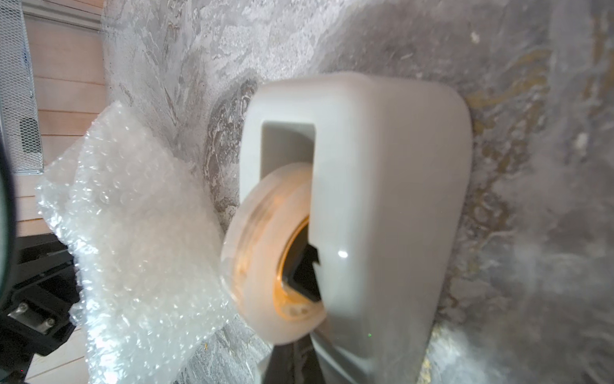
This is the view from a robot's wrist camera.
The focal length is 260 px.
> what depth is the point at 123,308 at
5.7 in
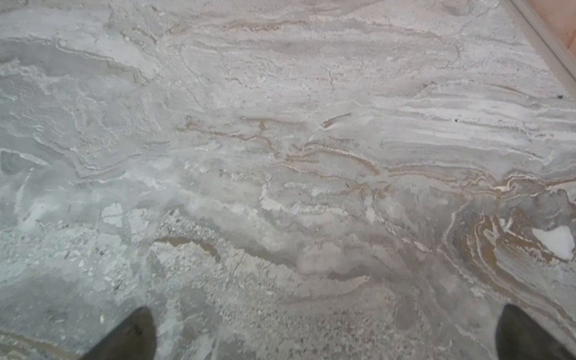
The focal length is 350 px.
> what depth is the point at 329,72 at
10.9 in
